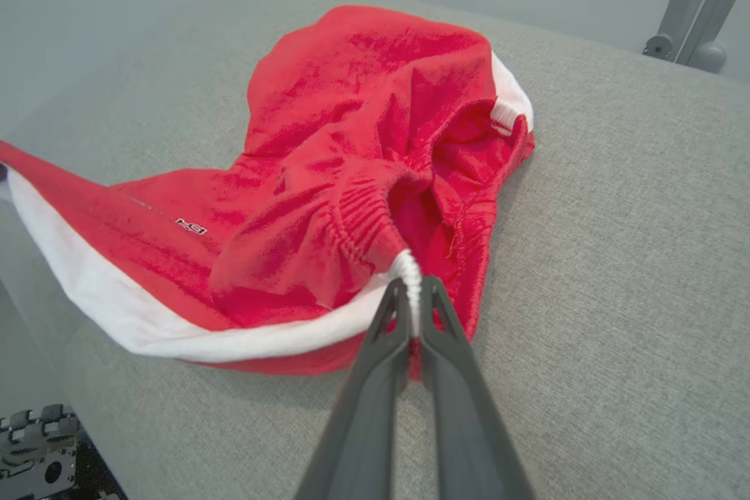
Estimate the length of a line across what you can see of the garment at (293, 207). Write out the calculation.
Actual size ≈ 26.7 cm
Opposite edges: (61, 284), (531, 130)
Size in the image = √((531 − 61)² + (284 − 130)²) = 495 px
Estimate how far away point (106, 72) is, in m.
0.418
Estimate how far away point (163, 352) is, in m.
0.151
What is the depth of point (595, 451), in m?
0.158
